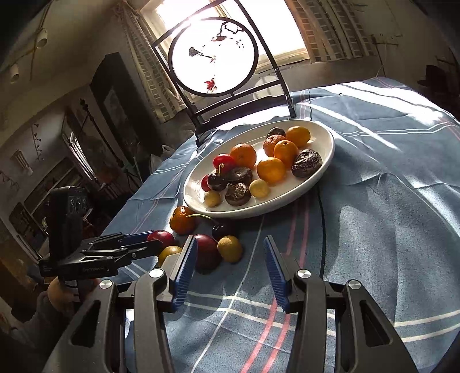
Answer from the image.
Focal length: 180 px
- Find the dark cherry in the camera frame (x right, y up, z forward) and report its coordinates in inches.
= [-0.4, -1.5, 7.6]
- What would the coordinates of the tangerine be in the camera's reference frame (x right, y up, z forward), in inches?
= [-2.7, -1.4, 9.6]
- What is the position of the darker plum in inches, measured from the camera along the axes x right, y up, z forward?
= [-1.1, -2.4, 7.2]
